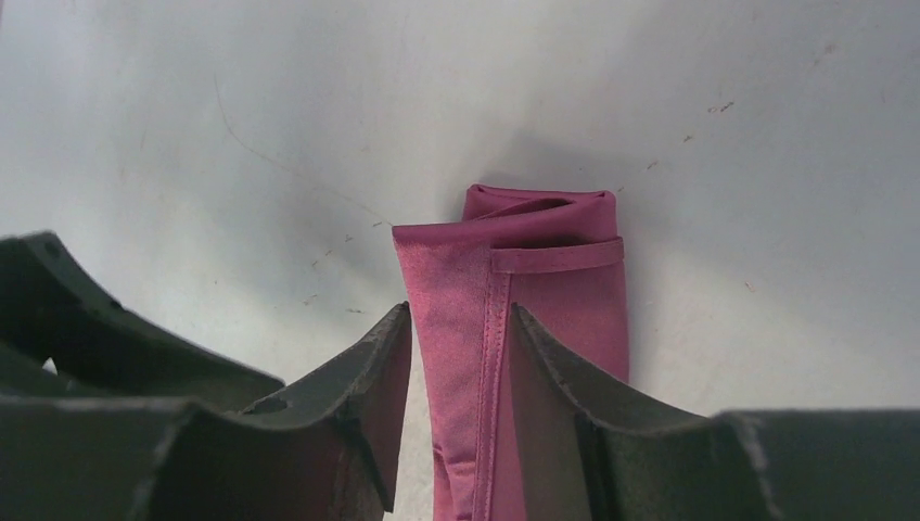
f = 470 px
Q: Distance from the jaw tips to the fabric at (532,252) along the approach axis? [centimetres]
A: That'd be 2 centimetres.
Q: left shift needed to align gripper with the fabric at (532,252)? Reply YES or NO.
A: NO
